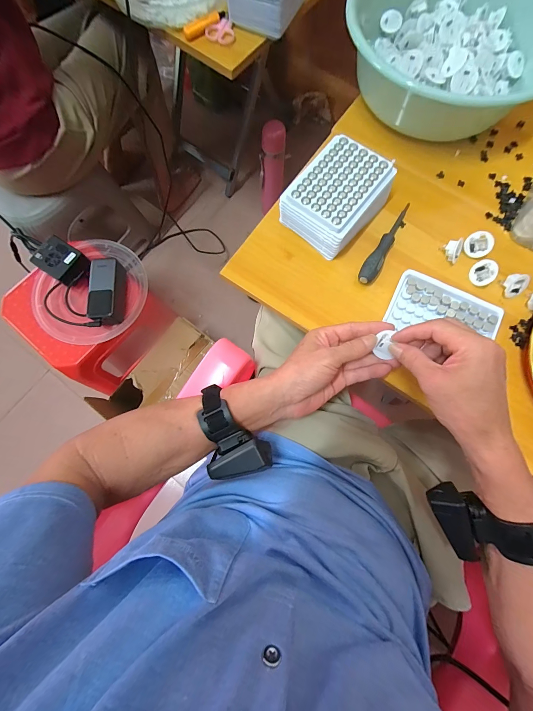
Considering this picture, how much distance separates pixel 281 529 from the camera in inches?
10.70

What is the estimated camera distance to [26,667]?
0.147 meters

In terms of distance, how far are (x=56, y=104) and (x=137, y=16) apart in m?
0.190

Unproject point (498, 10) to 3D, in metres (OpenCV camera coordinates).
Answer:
(0.320, -0.477, 0.411)

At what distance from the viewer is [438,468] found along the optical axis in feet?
1.365

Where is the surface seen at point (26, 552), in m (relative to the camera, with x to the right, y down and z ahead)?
(-0.157, 0.129, 0.194)

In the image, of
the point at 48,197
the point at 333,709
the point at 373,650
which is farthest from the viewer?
the point at 48,197

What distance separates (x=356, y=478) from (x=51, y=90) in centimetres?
76.3

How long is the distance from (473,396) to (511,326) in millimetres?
204

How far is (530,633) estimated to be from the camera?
0.250 meters

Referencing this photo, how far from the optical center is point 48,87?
19.34 inches

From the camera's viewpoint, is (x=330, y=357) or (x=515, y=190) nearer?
(x=330, y=357)

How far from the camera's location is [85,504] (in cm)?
25.8

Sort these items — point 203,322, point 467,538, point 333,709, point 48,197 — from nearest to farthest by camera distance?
point 333,709 < point 467,538 < point 48,197 < point 203,322

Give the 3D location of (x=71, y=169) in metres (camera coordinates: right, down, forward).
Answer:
(-0.372, -0.354, 0.566)

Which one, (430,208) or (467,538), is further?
(430,208)

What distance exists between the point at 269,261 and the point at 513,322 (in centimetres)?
32.9

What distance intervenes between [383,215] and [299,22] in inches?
33.61

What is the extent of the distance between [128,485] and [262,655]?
0.191 metres

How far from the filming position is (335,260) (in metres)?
0.410

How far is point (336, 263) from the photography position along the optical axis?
1.345 feet

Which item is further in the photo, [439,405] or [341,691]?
[439,405]

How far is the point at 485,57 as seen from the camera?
16.21 inches
